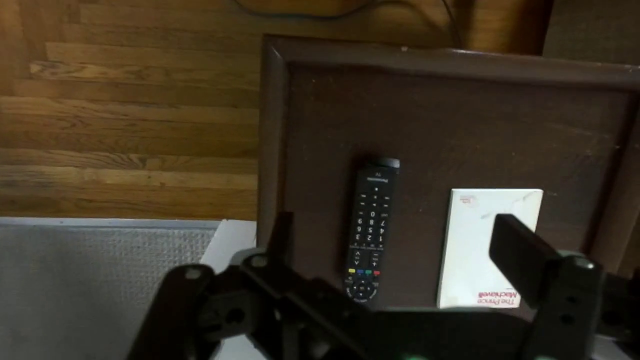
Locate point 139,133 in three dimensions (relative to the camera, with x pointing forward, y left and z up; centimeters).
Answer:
(113.0, 56.3, 14.7)

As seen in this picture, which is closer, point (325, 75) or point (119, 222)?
point (325, 75)

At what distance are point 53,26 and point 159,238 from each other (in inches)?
27.03

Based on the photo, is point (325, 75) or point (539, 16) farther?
point (539, 16)

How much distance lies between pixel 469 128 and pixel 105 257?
123.8 centimetres

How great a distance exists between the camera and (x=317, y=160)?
474mm

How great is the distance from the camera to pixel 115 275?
49.46 inches

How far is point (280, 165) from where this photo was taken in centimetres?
46.0

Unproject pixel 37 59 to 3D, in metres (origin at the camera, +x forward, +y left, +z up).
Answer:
(1.054, 0.817, 0.350)

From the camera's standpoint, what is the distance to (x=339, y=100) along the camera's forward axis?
0.450 metres

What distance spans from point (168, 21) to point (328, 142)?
816 millimetres

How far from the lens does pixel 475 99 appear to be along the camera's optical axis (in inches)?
17.92

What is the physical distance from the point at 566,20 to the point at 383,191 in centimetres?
84.4

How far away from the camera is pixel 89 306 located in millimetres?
1291

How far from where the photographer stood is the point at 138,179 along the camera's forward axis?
46.31 inches

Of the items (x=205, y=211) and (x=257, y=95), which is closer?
(x=257, y=95)

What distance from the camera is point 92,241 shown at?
121.5cm
